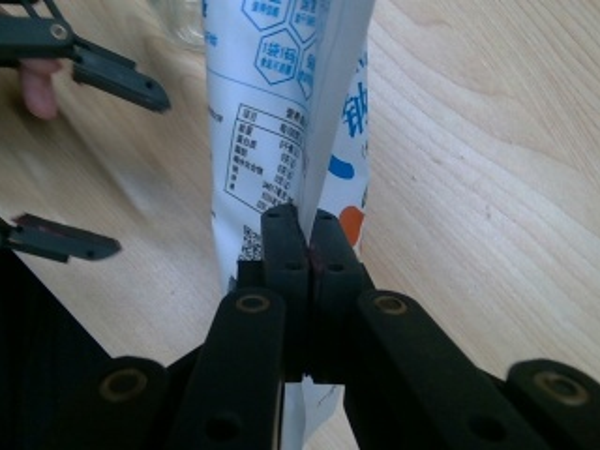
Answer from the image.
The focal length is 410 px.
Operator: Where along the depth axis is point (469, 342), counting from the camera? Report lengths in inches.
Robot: 9.5
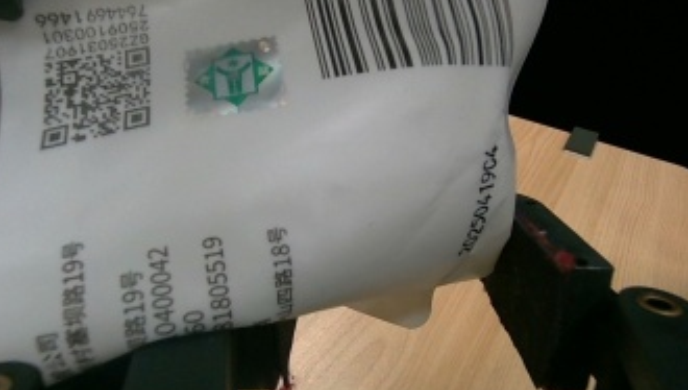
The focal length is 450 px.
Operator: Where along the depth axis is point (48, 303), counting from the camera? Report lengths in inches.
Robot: 1.9
